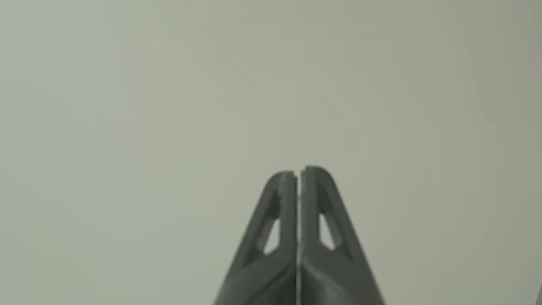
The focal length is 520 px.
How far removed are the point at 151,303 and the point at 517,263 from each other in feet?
2.000

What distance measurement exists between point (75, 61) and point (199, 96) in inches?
6.87

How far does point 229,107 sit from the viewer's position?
73.3 cm

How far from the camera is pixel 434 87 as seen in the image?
0.708 metres

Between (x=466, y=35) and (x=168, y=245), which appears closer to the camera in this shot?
(x=466, y=35)

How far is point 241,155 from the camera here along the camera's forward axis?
0.769 m

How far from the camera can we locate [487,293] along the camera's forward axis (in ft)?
2.868

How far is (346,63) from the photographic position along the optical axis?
0.697 metres

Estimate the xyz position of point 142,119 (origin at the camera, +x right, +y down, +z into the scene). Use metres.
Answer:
(-0.184, -0.048, 0.746)

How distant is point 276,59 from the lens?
2.288 feet

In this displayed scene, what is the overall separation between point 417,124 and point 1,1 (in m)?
0.591

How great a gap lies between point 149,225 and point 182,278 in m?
0.112

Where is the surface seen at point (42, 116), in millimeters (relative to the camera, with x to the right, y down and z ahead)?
(-327, -53, 749)

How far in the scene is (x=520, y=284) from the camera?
86.4 cm

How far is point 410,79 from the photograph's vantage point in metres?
0.703

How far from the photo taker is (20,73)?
0.718m

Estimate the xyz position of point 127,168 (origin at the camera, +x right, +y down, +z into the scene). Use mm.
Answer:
(-214, 24, 786)

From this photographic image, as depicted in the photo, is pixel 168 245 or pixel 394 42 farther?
pixel 168 245

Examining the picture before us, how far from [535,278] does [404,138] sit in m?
0.351

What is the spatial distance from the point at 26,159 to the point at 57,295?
0.261 m

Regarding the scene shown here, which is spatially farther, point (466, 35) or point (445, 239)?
point (445, 239)
